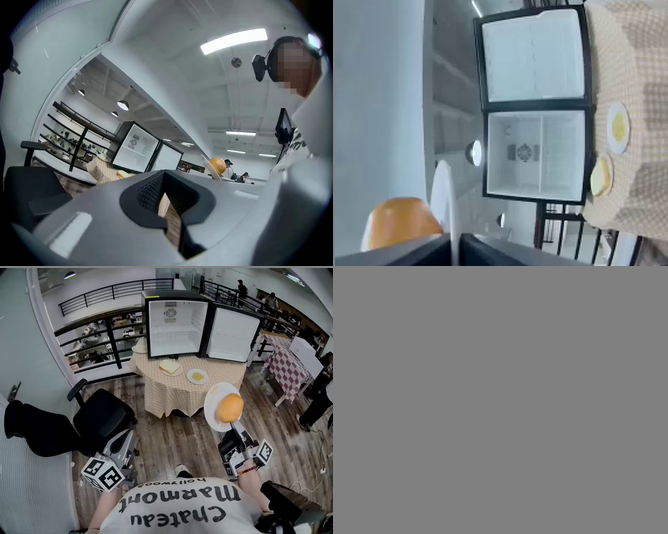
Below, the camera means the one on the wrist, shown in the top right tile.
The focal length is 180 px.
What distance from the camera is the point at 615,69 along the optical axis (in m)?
0.529

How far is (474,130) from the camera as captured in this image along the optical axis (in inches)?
200.56

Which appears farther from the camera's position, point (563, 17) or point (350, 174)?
point (350, 174)

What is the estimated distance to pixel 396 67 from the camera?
192.4cm

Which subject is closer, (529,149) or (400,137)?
(529,149)

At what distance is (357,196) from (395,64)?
204.7cm

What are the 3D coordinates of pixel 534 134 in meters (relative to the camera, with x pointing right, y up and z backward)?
(0.179, -0.009, -0.984)

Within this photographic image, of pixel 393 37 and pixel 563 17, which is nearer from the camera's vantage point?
pixel 563 17

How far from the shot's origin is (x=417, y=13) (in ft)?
6.220

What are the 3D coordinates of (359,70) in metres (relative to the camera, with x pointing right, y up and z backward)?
(-2.074, 1.010, -2.058)

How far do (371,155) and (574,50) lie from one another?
8.133ft

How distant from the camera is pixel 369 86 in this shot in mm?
2007

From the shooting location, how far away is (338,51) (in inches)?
77.31

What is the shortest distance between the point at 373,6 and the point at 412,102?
2.106 m

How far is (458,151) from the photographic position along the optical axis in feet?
15.623

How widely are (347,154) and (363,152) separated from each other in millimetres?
441

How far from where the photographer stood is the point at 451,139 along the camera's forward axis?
4.519 m

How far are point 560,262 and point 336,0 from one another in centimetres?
397.0

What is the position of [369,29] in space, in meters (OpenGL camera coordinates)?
(-1.973, 1.710, -2.079)

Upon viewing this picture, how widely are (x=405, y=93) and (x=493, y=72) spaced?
1577 mm

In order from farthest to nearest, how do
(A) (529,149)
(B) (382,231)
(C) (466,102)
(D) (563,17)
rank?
(C) (466,102) > (A) (529,149) > (D) (563,17) > (B) (382,231)

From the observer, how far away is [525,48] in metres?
0.702

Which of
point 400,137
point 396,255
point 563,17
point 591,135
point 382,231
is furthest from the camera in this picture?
point 400,137
